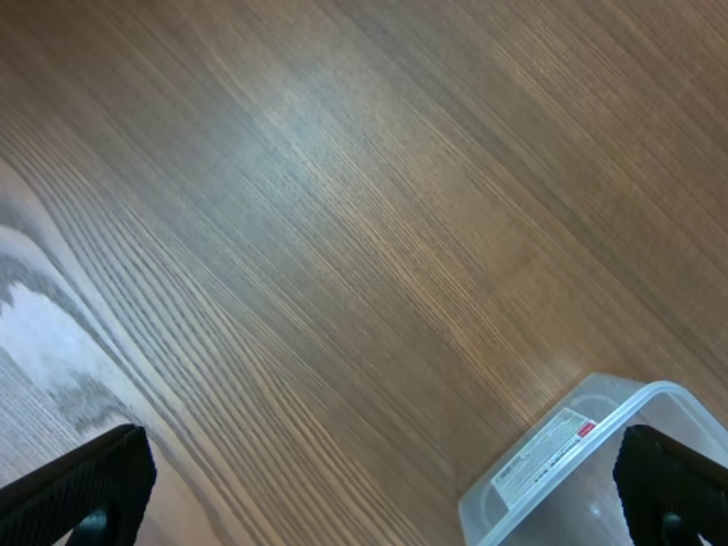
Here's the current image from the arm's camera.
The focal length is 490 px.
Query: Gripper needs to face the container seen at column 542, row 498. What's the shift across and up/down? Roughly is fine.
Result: 9 cm right; 18 cm down.
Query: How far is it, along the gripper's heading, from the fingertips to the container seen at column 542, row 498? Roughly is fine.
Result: Approx. 14 cm.
